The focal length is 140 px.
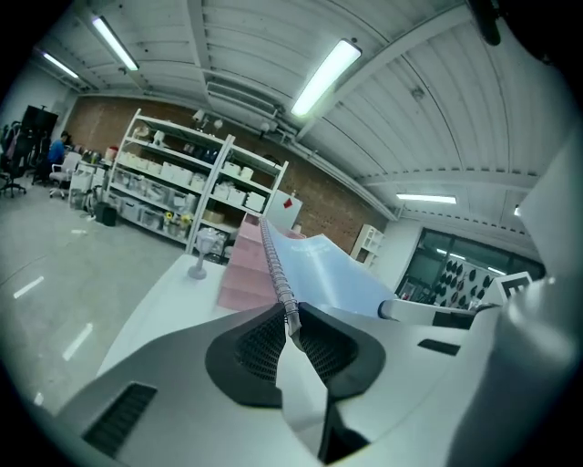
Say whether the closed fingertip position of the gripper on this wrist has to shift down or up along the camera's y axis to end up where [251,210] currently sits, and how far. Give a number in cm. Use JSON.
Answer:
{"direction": "up", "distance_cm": 45.2}

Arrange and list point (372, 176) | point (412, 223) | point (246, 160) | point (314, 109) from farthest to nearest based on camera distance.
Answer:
point (412, 223), point (372, 176), point (246, 160), point (314, 109)

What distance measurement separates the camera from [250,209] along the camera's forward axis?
2157mm

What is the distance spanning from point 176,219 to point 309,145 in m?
3.01

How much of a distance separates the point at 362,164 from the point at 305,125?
4.937 feet

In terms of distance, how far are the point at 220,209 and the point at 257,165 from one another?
109.3cm

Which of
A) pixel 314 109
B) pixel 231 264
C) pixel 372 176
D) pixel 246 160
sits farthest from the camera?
pixel 372 176

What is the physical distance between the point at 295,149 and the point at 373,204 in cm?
256.7

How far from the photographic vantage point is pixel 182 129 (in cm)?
153.4

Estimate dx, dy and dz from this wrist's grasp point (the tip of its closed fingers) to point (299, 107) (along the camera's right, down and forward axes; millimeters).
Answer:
(111, -1680, 1270)

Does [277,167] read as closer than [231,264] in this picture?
No

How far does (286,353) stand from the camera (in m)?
0.30

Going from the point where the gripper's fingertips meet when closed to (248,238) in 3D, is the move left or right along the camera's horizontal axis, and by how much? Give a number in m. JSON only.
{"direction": "left", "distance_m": 0.122}

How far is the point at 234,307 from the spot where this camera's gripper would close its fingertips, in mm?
392

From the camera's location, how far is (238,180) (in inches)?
83.48

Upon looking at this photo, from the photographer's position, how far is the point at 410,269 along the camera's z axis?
3.16 metres

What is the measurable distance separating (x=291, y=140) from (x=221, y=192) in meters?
1.63

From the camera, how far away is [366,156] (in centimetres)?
224.6

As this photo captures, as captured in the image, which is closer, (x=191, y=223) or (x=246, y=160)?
(x=191, y=223)

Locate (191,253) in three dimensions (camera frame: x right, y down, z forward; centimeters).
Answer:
(-162.1, 30.3, 198.9)

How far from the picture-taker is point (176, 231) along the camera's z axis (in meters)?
1.81

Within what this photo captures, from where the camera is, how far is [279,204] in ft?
7.58

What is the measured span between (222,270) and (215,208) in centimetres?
228.3

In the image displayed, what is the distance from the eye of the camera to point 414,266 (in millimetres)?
3090

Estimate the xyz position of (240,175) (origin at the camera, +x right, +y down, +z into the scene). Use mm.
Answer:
(-801, -972, 2088)

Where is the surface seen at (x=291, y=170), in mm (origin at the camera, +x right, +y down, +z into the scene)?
(25, -1406, 2827)

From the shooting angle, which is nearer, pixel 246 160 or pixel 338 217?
pixel 246 160
